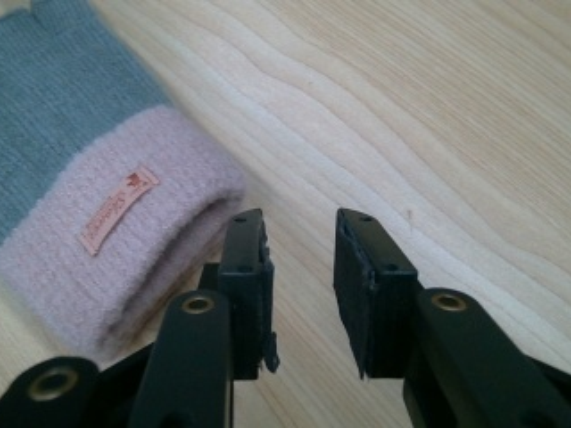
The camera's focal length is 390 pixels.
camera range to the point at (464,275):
16.0 cm
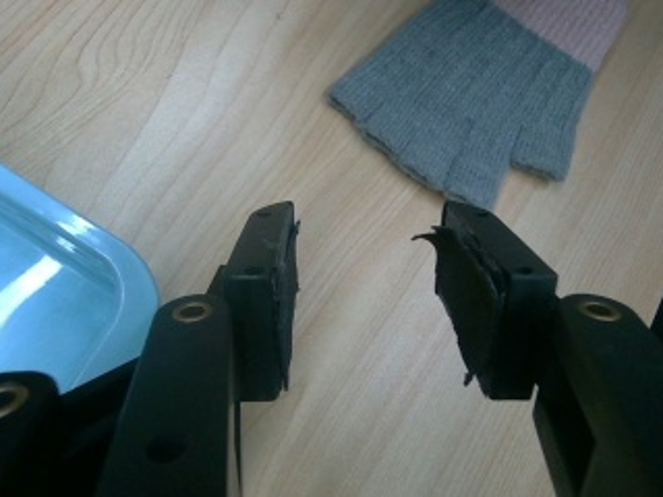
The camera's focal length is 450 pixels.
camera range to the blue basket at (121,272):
9.8 cm
